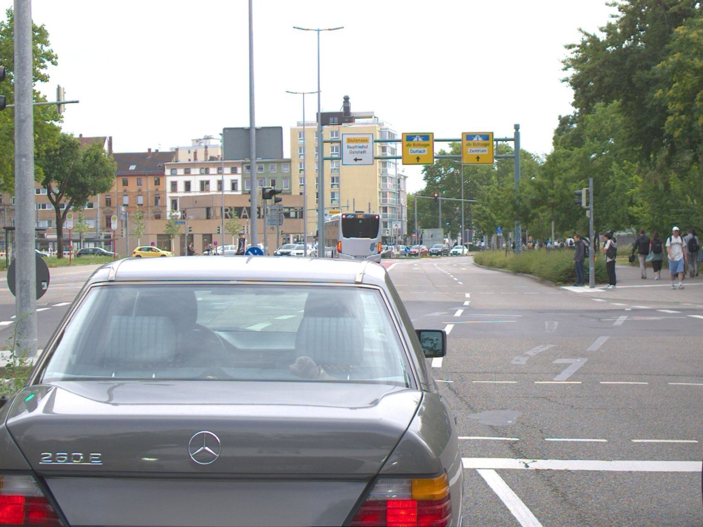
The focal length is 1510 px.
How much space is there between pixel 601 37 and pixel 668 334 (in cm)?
4910

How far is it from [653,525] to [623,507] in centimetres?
53

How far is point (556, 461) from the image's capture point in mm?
10653

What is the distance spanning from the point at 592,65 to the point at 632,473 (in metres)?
59.7

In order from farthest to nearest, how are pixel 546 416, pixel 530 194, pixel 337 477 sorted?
pixel 530 194, pixel 546 416, pixel 337 477

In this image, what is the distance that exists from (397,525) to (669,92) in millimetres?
63669

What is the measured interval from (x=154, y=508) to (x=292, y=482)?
1.41 ft

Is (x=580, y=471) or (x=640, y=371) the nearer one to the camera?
(x=580, y=471)

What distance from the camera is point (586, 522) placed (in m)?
8.25

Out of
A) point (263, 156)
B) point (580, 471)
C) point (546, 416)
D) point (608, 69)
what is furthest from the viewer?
point (608, 69)

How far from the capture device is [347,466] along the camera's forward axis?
14.6ft

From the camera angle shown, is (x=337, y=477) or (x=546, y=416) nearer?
(x=337, y=477)

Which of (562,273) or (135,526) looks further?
(562,273)

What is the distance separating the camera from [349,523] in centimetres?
447

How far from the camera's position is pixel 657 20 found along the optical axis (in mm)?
68724

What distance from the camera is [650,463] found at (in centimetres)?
1063

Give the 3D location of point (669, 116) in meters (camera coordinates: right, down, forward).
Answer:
(13.94, -6.40, 66.16)

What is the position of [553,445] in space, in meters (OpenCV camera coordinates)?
(1.53, 1.37, 11.42)

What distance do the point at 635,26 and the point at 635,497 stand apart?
68232 mm

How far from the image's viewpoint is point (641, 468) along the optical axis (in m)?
10.4

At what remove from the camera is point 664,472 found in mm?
10182

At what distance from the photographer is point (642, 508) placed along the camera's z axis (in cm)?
877

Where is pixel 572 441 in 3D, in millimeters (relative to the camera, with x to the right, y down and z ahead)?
(1709, 1369, 11697)
